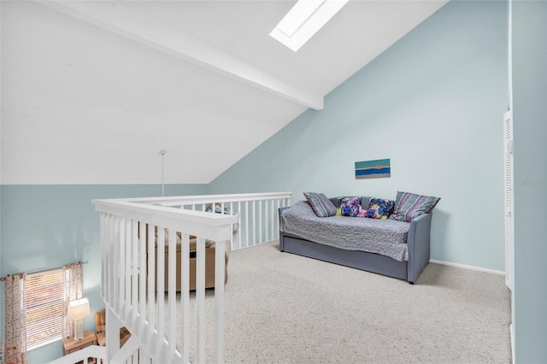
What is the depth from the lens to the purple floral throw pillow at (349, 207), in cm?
337.3
